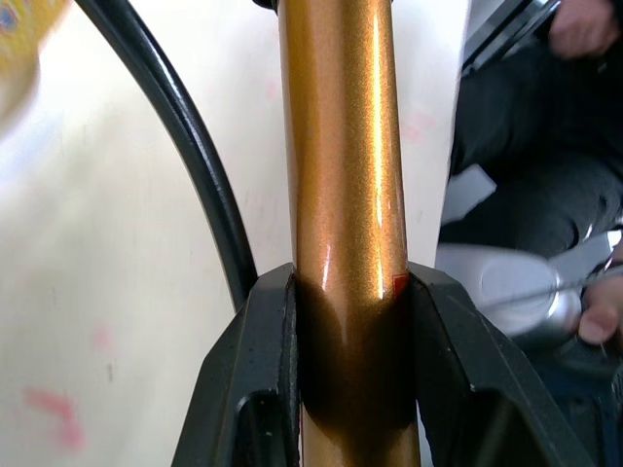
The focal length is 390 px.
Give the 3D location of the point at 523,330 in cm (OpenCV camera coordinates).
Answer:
(18.0, 8.1, 32.2)

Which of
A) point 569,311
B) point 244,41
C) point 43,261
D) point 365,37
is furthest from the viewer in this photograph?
point 569,311

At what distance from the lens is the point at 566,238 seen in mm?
619

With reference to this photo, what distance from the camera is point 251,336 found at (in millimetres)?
66

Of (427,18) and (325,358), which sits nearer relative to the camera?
(325,358)

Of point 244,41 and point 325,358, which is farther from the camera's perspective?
point 244,41

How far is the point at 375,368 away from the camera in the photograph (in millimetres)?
76

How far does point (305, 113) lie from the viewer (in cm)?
9.0

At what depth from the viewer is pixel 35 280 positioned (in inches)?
4.88

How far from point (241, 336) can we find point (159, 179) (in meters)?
0.11

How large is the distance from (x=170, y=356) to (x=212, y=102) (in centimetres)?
12.0

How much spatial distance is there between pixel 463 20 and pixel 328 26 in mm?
340

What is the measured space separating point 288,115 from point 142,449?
0.354 feet

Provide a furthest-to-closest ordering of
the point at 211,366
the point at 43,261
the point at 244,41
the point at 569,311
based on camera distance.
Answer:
the point at 569,311 → the point at 244,41 → the point at 43,261 → the point at 211,366

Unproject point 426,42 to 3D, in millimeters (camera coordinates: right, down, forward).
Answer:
(92, -155, 305)

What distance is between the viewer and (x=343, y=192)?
0.08m

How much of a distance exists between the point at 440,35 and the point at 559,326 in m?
0.27

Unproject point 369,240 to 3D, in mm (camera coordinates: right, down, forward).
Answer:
(12, 1, 82)

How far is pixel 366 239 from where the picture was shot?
0.08m

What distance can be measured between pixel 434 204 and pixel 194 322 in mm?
150

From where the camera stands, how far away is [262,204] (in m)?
0.17

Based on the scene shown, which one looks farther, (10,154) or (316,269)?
(10,154)

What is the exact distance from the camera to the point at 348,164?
0.09m
